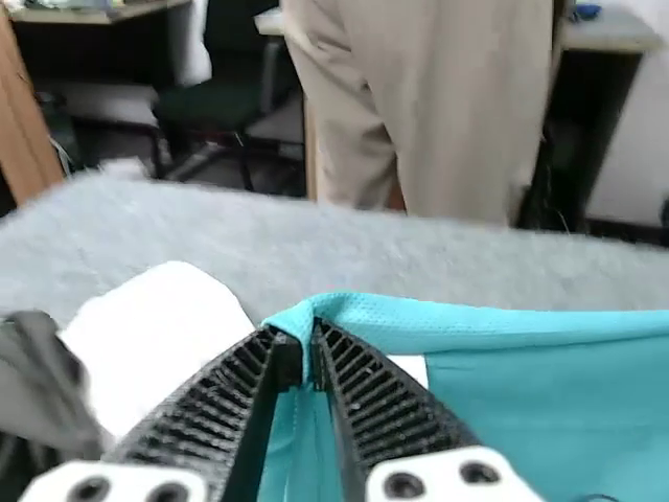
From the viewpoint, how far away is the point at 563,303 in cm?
37.9

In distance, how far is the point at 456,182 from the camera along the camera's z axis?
585 mm

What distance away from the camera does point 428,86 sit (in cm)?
51.8

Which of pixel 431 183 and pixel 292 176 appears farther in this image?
pixel 292 176

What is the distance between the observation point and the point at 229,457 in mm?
83

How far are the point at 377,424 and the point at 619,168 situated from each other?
154.7cm

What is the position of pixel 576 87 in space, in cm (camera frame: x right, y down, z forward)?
(67.1, -41.7, 125.7)

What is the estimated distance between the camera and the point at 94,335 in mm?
349

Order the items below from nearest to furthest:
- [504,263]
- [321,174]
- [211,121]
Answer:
1. [504,263]
2. [321,174]
3. [211,121]

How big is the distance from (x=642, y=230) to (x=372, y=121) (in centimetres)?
121.1

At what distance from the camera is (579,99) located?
1.280 metres

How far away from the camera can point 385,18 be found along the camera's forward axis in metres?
0.484

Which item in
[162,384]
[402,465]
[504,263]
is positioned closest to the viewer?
[402,465]

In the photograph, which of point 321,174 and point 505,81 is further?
point 321,174

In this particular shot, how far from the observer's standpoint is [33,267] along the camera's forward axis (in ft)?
1.505

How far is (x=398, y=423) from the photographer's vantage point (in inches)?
3.52

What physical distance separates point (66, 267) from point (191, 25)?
1630mm

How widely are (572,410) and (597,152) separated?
52.49 inches

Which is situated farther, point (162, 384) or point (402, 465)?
point (162, 384)

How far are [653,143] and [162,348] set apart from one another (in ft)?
4.719

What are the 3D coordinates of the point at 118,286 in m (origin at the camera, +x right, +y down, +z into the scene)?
(-0.179, 0.035, 0.422)

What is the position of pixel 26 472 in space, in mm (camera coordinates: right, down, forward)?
(-160, 122, 257)
